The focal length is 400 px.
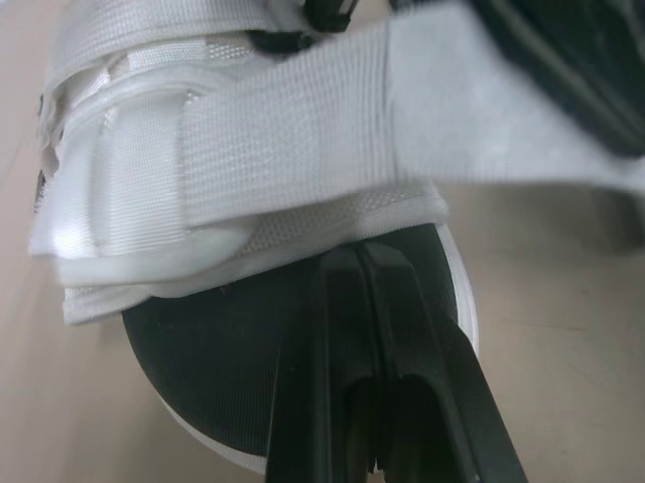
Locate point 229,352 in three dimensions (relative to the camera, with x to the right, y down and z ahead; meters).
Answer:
(-0.024, 0.028, 0.100)

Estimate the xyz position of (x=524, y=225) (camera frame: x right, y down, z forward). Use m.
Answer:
(0.058, -0.005, 0.113)

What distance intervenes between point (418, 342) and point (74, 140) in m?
0.096

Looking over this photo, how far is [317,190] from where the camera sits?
6.9cm

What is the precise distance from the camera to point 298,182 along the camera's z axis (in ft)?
0.230

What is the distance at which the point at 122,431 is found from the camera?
119 mm

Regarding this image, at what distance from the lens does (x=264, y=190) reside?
7.3 centimetres

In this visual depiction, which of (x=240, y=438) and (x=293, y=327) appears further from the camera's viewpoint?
(x=240, y=438)

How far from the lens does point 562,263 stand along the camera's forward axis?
10.9 centimetres

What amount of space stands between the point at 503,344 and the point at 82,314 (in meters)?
0.125

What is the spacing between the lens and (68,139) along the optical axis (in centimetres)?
10.1

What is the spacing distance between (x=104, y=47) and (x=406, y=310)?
0.094 m

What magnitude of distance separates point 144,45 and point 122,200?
3.9 centimetres

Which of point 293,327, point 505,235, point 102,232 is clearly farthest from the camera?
point 505,235

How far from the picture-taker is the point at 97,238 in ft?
0.285

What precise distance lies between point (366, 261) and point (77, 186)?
0.071 m

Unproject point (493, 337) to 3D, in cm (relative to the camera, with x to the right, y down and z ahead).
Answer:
(4.5, 2.5, 10.4)

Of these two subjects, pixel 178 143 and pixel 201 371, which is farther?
pixel 201 371

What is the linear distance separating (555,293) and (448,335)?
0.198 feet

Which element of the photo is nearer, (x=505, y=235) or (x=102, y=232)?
(x=102, y=232)

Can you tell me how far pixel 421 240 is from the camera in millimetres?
103

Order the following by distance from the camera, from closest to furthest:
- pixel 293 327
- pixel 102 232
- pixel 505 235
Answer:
pixel 293 327 → pixel 102 232 → pixel 505 235

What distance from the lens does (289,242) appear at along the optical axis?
3.61 inches
